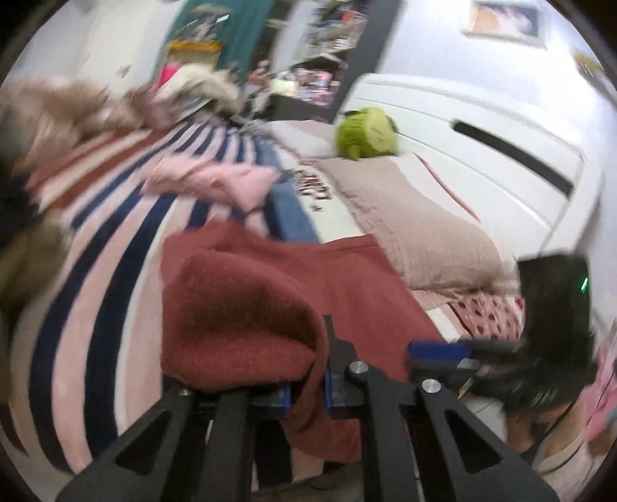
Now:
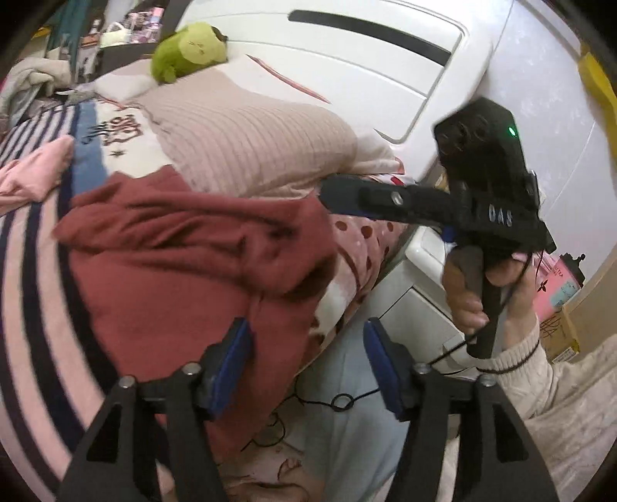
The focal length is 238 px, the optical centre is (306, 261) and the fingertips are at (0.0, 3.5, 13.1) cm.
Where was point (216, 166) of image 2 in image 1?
[412, 258]
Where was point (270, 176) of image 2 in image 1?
[444, 279]
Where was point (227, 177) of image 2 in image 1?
[418, 269]
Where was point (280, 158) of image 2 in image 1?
[453, 267]
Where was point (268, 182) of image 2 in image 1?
[442, 283]
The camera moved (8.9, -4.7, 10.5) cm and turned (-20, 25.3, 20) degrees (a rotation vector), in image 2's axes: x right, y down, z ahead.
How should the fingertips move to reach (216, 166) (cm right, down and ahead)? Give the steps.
Same point in image 1: (412, 258)
Lens distortion: too large to triangulate
Estimated depth: about 26.7 cm
Right of the camera: about -11.3 cm
Down from the camera: about -11.9 cm
From the fingertips = (right, down, depth) - fingertips = (-11.3, -11.9, 26.7) - (0.0, 3.5, 13.1) = (-11.3, -15.4, 13.6) cm
If I closed now, would that point be between the fingertips? no
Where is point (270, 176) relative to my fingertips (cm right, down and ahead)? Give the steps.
Same point in image 1: (444, 279)
Lens distortion: too large to triangulate
Estimated depth: about 29.2 cm
Right of the camera: about -4.7 cm
Down from the camera: about -10.9 cm
From the fingertips = (right, down, depth) - fingertips = (-4.7, -10.9, 29.2) - (0.0, 3.5, 13.1) = (-4.7, -14.4, 16.1) cm
If I closed now, would that point be between the fingertips? no
